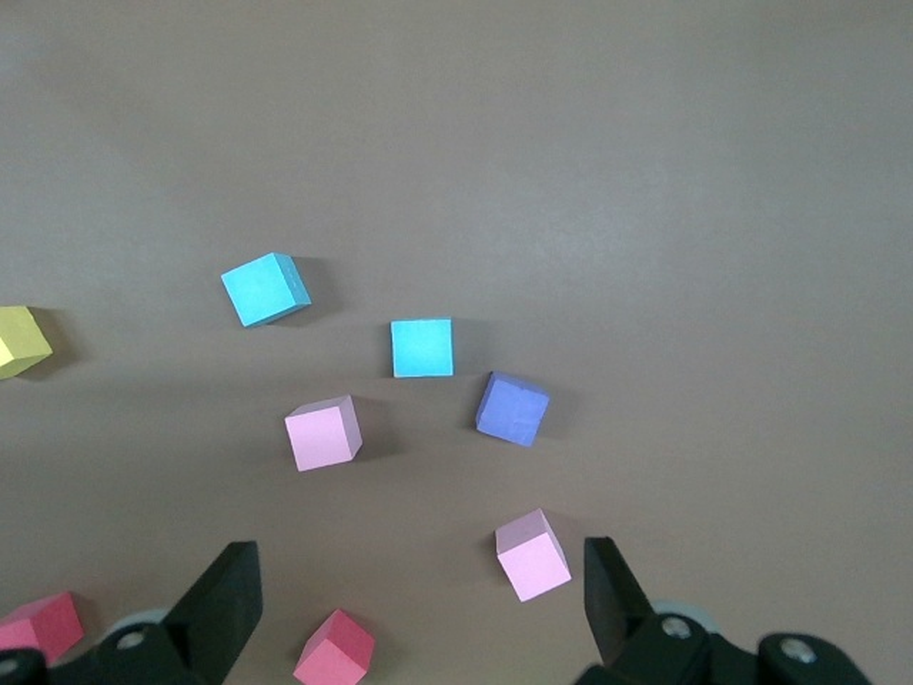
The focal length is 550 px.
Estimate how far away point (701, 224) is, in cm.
60.4
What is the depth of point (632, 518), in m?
0.639
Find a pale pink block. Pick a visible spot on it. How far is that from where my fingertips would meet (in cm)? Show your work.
Where the fingertips would meet: at (423, 545), depth: about 16.4 cm
Pale pink block: at (531, 555), depth: about 58.4 cm
Forward = object depth - fingertip depth = 58.4 - 16.4 = 42.0 cm
Right of the fingertips: about 8.7 cm
Down from the fingertips: about 16.4 cm
Straight-line distance = sqrt(forward^2 + right^2 + down^2) = sqrt(42.0^2 + 8.7^2 + 16.4^2) = 45.9 cm
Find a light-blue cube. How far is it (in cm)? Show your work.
Location: (264, 286)
Edges: (232, 304), (299, 274)
Apparent size = sqrt((299 - 232)^2 + (304 - 274)^2) = 73 px
Physical size: about 7.4 cm
Depth = focal length * physical size / apparent size = 550 * 7.4 / 73 = 55.8 cm
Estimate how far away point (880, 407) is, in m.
0.619
